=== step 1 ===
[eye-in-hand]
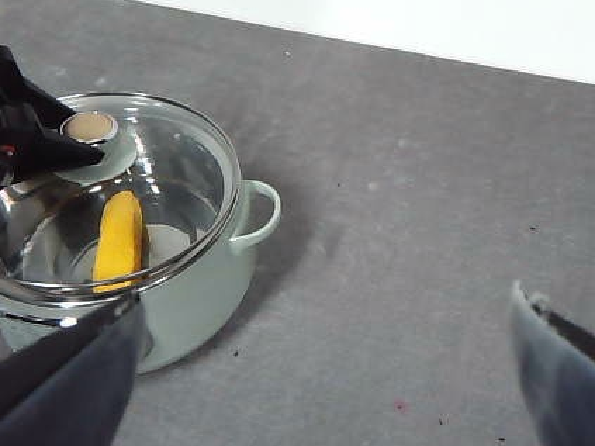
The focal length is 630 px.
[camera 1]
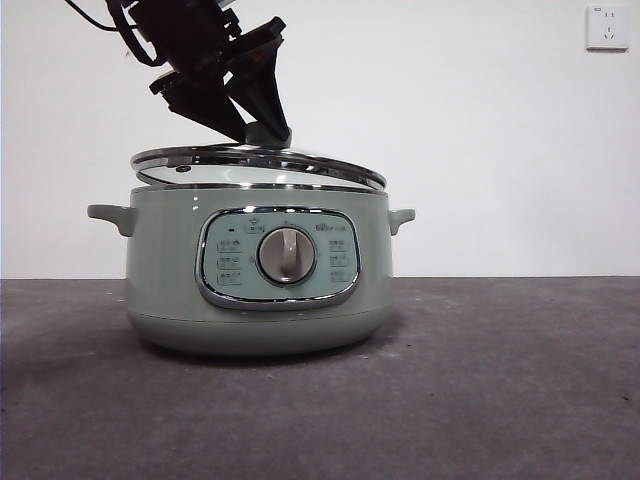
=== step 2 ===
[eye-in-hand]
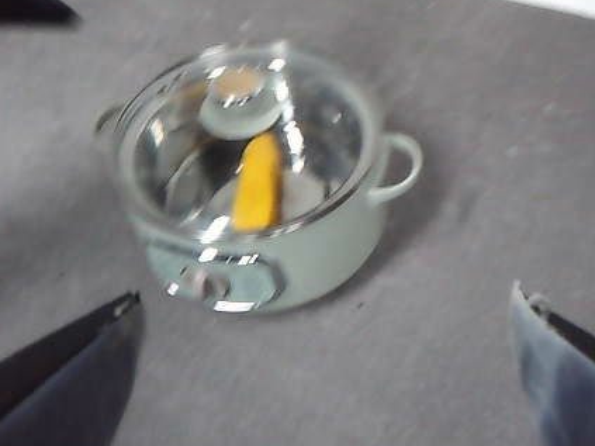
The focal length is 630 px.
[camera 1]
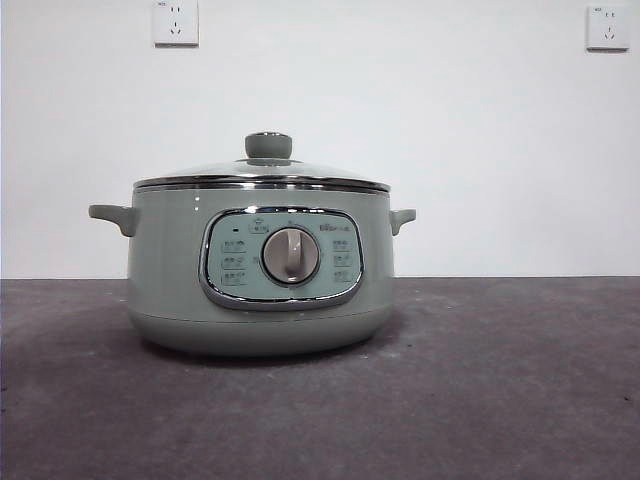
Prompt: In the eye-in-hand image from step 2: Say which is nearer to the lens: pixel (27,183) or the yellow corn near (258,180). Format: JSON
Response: {"estimate": "yellow corn near (258,180)"}

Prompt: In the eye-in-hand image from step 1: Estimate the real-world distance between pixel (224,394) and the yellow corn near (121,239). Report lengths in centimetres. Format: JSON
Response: {"estimate_cm": 16.6}

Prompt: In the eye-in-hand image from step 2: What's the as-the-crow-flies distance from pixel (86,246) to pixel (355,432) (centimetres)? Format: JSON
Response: {"estimate_cm": 33.2}

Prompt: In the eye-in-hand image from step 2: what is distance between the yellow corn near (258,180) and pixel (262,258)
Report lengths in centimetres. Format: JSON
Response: {"estimate_cm": 10.4}

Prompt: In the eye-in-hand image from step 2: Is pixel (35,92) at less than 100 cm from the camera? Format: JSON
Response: {"estimate": true}

